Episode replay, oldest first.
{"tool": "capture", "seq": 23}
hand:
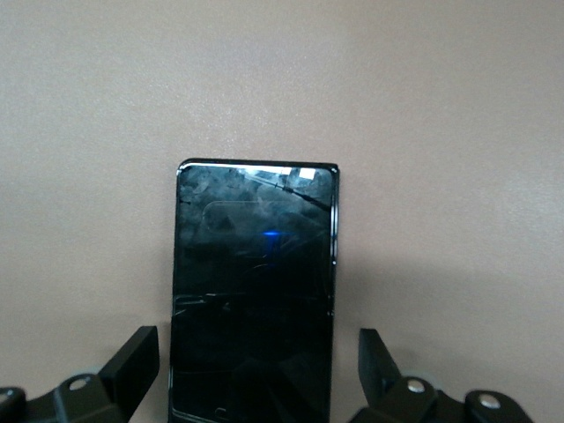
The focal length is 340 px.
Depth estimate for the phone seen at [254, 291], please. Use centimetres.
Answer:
15.1 centimeters
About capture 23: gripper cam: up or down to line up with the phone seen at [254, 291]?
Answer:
Up
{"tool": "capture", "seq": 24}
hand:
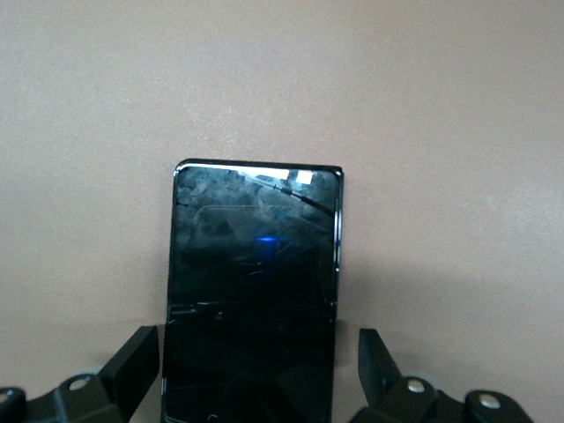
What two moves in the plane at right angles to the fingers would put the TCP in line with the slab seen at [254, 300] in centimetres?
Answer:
Left 0.2 centimeters and up 2.5 centimeters
